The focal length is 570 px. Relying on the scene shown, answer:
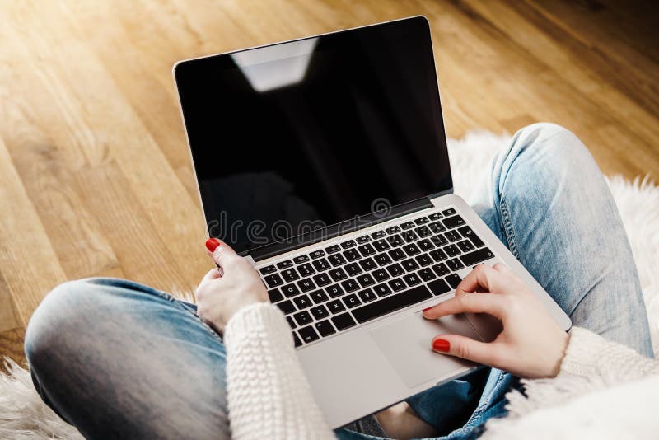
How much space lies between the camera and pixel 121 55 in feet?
6.01

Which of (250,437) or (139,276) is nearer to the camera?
(250,437)

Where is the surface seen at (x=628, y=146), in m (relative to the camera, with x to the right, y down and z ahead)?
(0.86, -0.21, 1.64)

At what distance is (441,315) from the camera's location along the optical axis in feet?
2.42

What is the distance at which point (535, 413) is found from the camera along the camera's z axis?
1.53ft

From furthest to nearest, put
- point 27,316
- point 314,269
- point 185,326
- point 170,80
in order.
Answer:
point 170,80 > point 27,316 > point 314,269 > point 185,326

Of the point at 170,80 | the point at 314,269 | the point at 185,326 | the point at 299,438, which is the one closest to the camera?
the point at 299,438

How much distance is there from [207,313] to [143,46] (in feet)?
4.60

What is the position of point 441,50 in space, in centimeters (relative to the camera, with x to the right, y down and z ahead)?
(38, -58, 193)

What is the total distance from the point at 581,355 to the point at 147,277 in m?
0.95

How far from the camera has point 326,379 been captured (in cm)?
69

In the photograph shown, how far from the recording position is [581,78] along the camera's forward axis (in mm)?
1854

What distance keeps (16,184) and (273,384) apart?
116 centimetres

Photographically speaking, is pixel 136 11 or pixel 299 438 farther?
pixel 136 11

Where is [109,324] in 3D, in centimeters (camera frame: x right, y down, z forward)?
(-24, 11, 62)

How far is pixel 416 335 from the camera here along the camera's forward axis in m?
0.74

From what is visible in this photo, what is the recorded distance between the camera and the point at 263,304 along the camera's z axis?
65 cm

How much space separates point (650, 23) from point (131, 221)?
1929 mm

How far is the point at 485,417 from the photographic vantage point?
0.77 m

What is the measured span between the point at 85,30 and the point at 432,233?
5.23 feet

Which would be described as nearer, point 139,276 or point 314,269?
point 314,269

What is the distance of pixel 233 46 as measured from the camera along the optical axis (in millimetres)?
1879

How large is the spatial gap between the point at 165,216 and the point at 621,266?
1.02 meters
